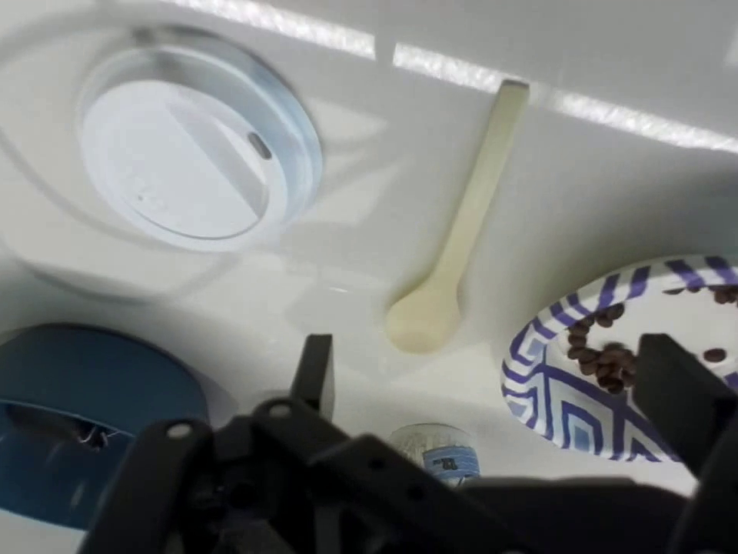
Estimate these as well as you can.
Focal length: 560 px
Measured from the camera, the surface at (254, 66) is 19 cm away.
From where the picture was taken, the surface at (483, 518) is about 8 cm away.
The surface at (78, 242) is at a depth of 27 cm.
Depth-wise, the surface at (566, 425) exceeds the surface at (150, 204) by 7 cm.
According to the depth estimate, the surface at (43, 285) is 30 cm from the camera.
